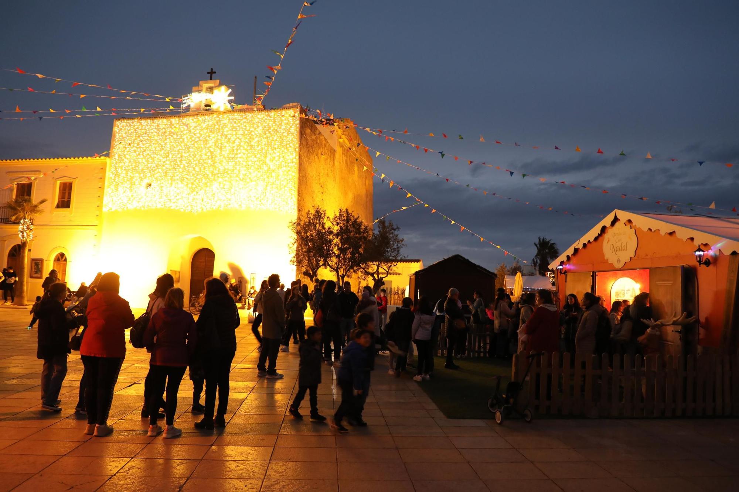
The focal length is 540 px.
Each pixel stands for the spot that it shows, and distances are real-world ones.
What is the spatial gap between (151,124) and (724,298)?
842 inches

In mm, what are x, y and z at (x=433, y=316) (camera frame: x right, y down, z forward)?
(1056, 1150, 8859)

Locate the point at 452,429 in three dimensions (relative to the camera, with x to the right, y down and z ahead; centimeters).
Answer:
(89, 198, 582)

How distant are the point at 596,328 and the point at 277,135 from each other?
16275mm

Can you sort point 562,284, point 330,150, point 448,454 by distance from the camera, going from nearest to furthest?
point 448,454, point 562,284, point 330,150

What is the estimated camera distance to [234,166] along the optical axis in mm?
21609

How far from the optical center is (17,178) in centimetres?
2495

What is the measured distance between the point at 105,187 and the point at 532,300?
20.0 metres

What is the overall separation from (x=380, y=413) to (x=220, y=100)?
65.9 ft

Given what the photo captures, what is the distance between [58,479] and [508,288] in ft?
94.4

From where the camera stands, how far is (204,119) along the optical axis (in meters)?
22.2

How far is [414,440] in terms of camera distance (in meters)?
5.38

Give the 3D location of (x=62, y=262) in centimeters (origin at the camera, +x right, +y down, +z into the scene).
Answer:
(-1361, 72, 2398)

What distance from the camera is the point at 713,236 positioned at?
863 centimetres

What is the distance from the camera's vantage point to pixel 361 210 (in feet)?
110

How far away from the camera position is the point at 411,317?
29.7ft

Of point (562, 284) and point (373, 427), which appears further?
point (562, 284)

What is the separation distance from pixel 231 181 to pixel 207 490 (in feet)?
61.3

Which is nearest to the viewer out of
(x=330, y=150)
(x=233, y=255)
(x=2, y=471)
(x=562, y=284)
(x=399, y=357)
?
(x=2, y=471)

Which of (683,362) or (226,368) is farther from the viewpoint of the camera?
(683,362)

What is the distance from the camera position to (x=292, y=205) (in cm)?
2086

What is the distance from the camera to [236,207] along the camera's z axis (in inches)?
846

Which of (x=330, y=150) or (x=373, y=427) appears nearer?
(x=373, y=427)
